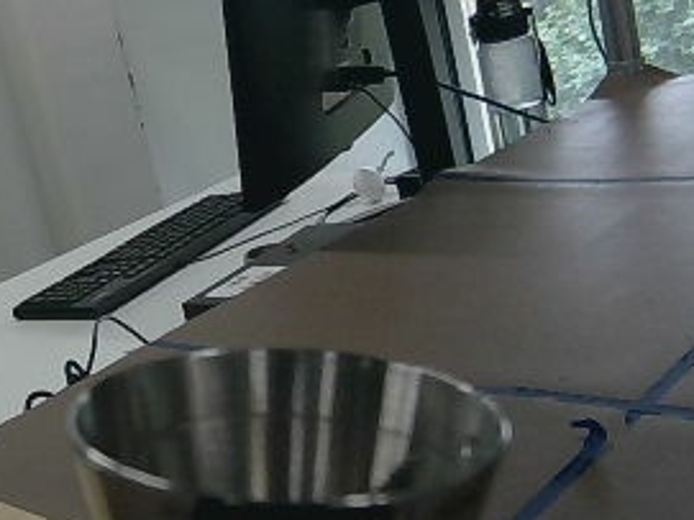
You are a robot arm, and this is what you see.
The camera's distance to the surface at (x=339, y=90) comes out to 1.27m.
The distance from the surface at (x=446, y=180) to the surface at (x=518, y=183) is 0.09m.
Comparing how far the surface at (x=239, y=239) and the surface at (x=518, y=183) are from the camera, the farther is the surface at (x=239, y=239).
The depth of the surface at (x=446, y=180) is 1.20m.
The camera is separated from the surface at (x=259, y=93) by 1.09m.
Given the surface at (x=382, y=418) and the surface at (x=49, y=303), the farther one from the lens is the surface at (x=49, y=303).
